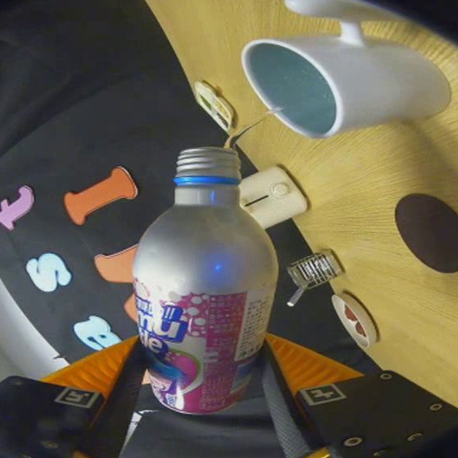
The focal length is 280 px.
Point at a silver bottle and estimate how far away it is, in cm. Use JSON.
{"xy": [205, 268], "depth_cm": 9.5}
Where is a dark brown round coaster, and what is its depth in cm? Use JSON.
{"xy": [424, 227], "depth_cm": 14.9}
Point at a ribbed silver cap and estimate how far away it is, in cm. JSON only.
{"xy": [208, 160], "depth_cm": 10.0}
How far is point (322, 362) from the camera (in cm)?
9.8
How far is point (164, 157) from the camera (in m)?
0.822
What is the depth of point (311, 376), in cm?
8.8
